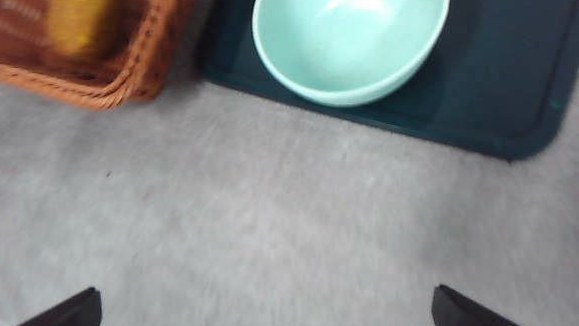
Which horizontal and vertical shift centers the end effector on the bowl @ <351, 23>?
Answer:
0.061 metres right, 0.067 metres up
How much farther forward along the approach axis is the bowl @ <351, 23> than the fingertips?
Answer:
Approximately 0.247 metres
